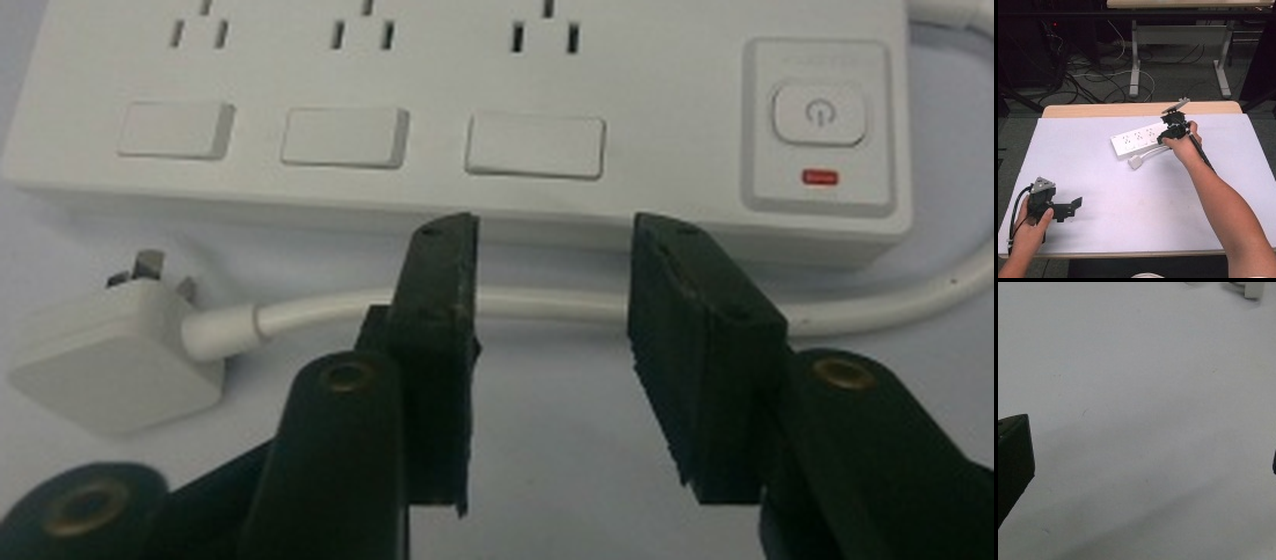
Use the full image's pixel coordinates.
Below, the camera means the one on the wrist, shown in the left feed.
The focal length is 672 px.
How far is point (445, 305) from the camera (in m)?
0.080
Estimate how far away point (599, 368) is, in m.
0.154
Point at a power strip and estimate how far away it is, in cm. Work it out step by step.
Location: (459, 48)
Edge pixels: (28, 70), (905, 70)
Size in the image = 905 - 28 = 877 px
Real size: about 20.9 cm
Depth = focal length * real size / size in the image = 672 * 20.9 / 877 = 16.0 cm
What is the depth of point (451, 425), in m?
0.077
